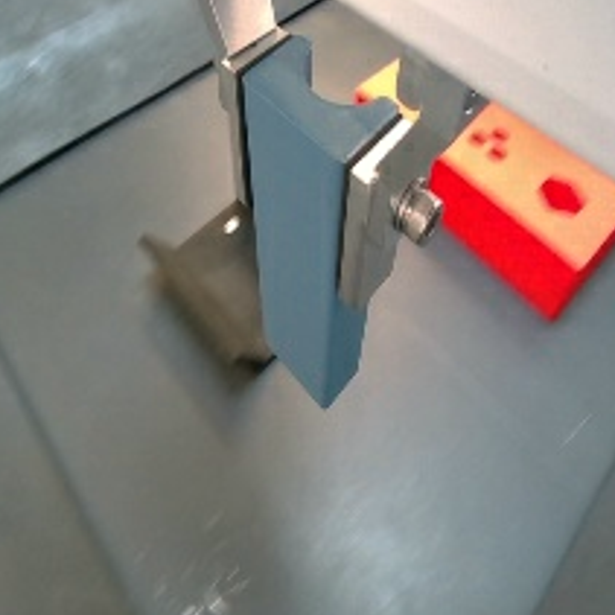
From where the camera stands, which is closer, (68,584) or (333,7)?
(68,584)

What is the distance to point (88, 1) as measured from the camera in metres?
0.469

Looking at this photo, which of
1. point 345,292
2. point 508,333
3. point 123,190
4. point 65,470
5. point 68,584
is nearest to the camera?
point 345,292

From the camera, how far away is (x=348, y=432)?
0.320m

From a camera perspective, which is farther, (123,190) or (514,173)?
(123,190)

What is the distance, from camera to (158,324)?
0.359 meters

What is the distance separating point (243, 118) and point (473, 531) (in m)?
0.250

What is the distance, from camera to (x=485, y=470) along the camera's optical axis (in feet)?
1.018

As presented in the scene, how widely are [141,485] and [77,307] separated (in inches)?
5.40

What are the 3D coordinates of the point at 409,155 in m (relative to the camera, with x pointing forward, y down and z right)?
(0.111, -0.027, 0.025)

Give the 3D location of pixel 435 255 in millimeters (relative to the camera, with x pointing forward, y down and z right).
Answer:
(402, -34, 112)

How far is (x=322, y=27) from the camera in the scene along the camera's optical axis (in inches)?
23.11

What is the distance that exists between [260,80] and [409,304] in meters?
0.272

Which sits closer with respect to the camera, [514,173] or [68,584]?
[68,584]

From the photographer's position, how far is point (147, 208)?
0.422m

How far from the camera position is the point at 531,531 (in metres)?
0.291

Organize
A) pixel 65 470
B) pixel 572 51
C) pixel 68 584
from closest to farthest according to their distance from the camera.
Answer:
pixel 572 51 < pixel 68 584 < pixel 65 470

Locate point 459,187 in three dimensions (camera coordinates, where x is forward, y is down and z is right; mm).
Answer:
(389, -76, 128)

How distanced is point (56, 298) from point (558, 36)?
391 mm

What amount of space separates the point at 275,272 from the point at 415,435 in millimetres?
202

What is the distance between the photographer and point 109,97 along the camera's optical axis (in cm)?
47.7

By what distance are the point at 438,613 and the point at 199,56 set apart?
1.592 ft

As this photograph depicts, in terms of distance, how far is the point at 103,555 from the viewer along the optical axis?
0.903 ft
